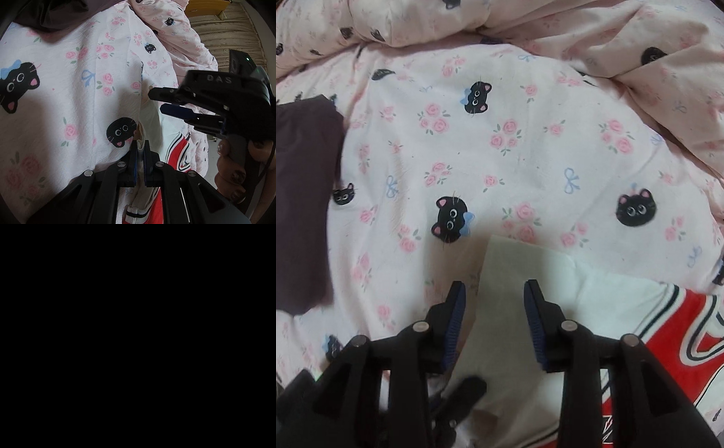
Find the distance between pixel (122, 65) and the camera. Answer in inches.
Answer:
From the lens, pixel (122, 65) is about 4.6 inches away.
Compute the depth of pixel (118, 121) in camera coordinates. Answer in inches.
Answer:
In this image, the depth of pixel (118, 121) is roughly 3.8 inches.
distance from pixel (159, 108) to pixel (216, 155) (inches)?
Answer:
Pixel (216, 155) lies at a distance from pixel (159, 108) of about 78.4 inches.
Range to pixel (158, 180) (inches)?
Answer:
The camera sees pixel (158, 180) at a depth of 2.6 inches.
